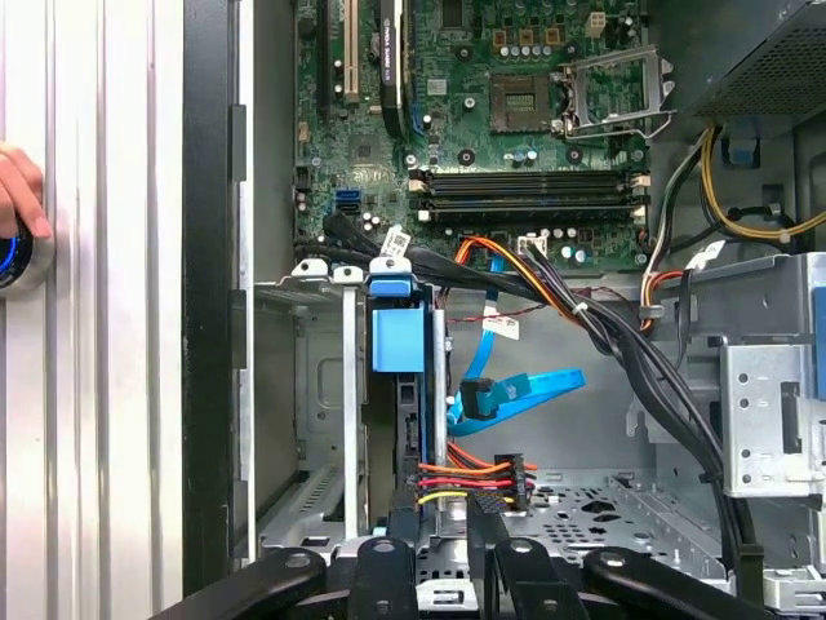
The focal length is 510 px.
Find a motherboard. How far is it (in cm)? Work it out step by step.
Location: (440, 128)
Endpoints: (295, 133), (644, 137)
Size in pixels = √((644 − 295)² + (137 − 133)²) = 349 px
Actual size ≈ 24.0 cm
Depth = focal length × actual size / size in pixels = 510 × 24.0 / 349 = 35.1 cm
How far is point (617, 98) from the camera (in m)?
0.352
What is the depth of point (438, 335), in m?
0.226
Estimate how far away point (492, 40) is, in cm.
35.9
